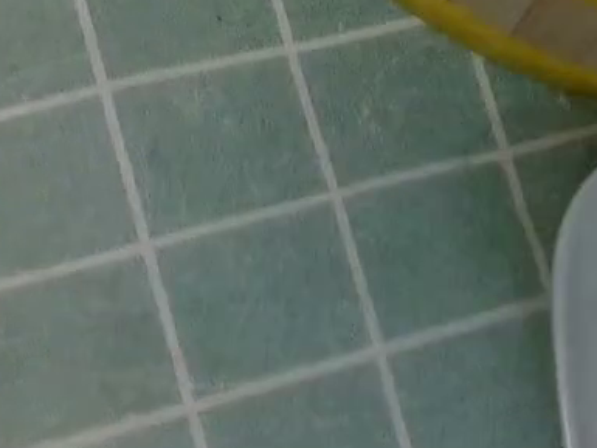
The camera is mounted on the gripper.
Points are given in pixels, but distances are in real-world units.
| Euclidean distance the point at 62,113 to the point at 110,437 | 8.2 centimetres. |
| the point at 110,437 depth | 34.2 centimetres. |
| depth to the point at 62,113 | 35.9 centimetres. |
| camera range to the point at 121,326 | 34.9 centimetres. |
